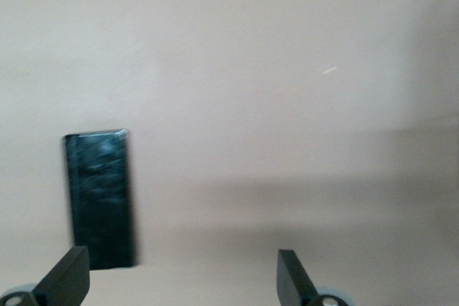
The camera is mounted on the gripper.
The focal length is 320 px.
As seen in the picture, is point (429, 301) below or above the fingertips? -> below
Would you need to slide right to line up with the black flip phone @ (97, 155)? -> nope
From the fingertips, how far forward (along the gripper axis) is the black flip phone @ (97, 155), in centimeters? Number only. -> 21.0
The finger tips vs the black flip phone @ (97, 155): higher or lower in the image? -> lower
